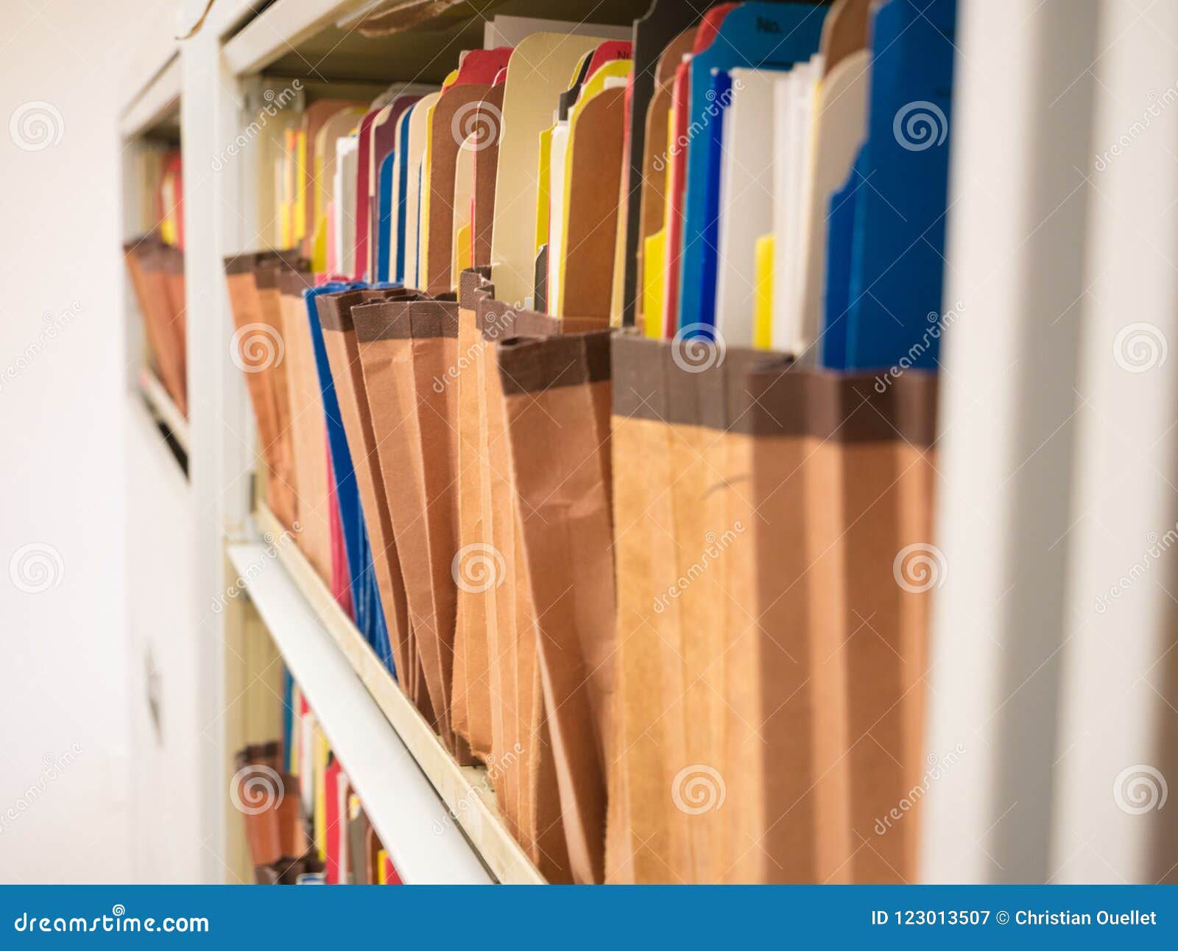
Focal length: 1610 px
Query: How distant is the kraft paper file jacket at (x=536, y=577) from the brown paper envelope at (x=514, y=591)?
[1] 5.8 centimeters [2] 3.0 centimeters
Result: [1]
